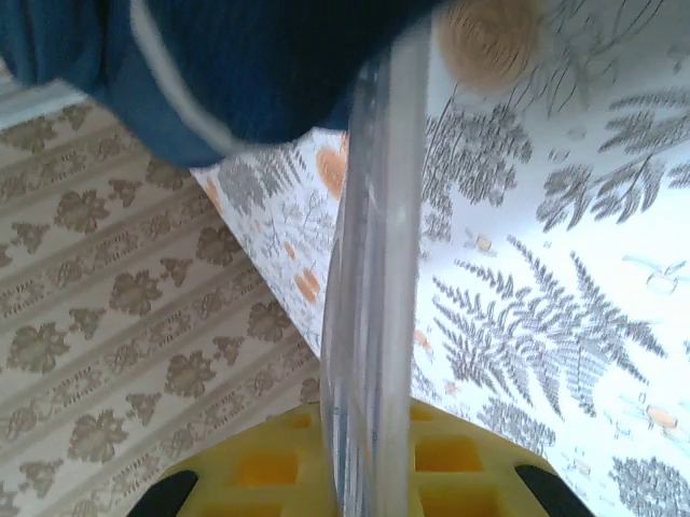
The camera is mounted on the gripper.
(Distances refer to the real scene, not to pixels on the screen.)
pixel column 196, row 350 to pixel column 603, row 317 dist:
22.1 inches.
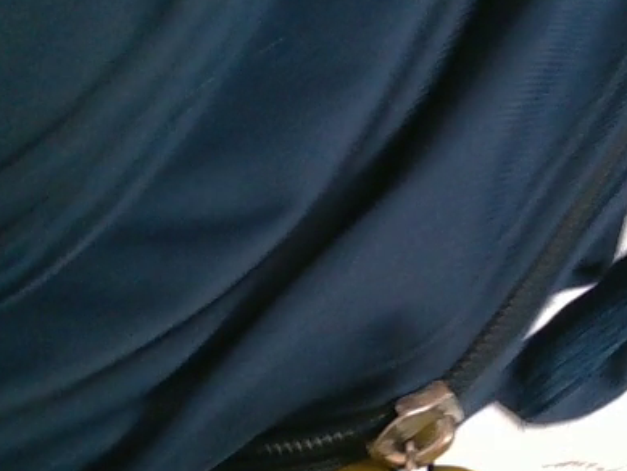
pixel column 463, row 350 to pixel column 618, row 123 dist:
1.9 inches.
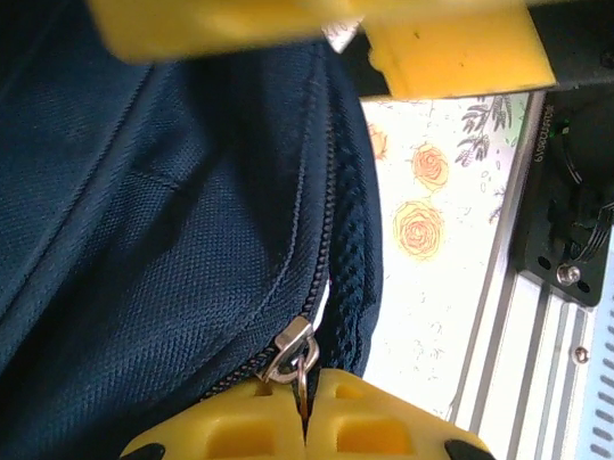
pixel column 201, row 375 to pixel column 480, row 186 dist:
9.3 inches.
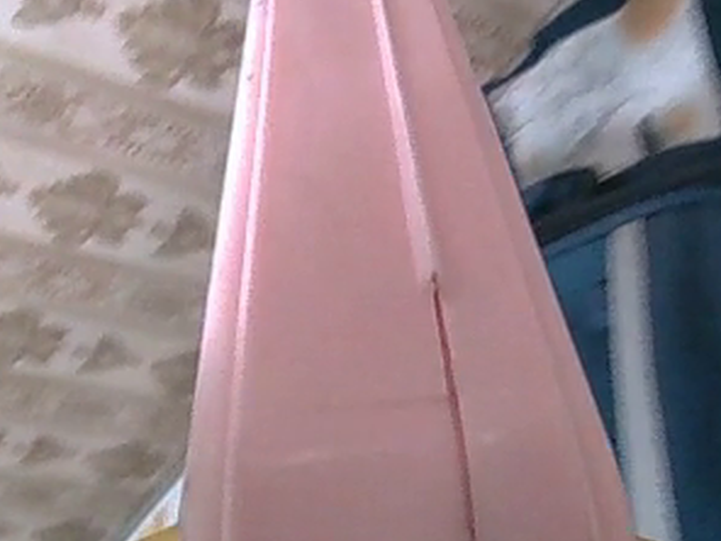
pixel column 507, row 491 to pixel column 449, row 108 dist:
1.9 inches.
